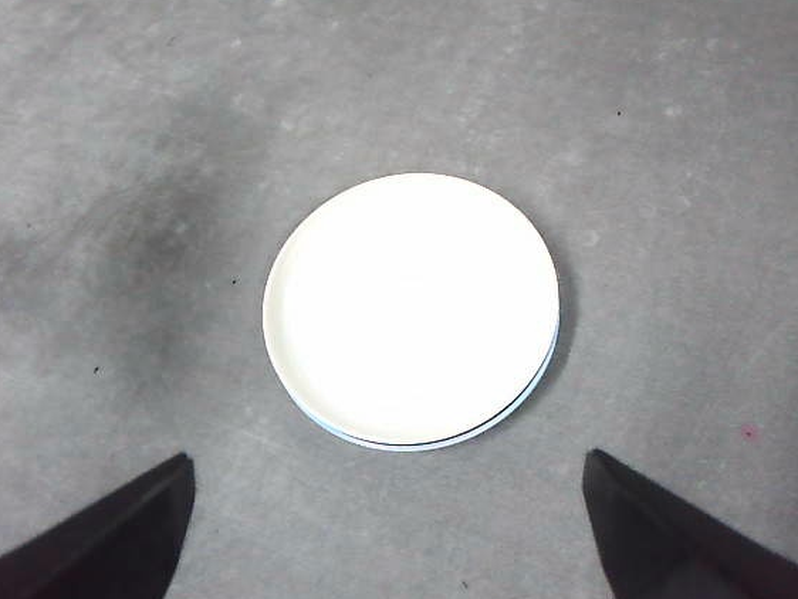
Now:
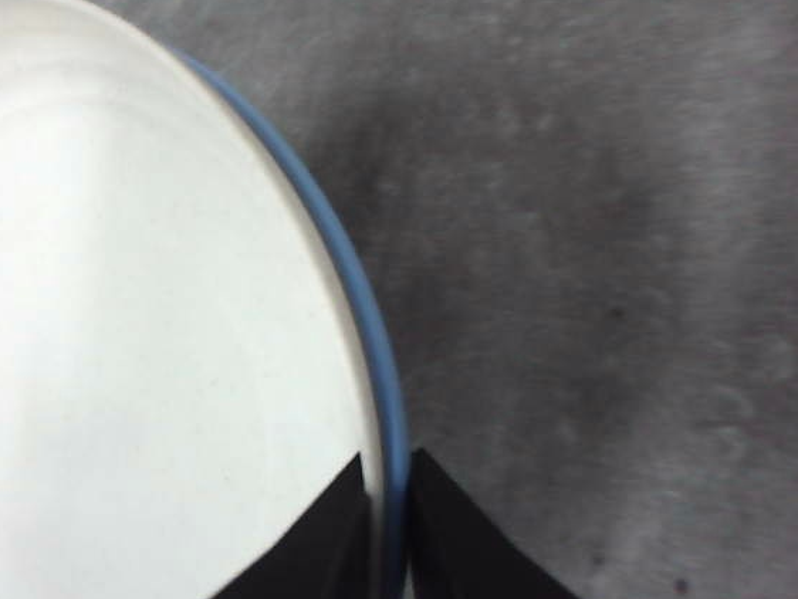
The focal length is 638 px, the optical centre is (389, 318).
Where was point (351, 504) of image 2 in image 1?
on the gripper
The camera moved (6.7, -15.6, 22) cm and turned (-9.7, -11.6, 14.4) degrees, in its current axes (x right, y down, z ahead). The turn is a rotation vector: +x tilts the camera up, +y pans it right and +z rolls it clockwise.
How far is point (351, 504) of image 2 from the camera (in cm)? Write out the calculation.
Same point in image 1: it moves with the camera, so can't triangulate
Depth ≈ 9.8 cm
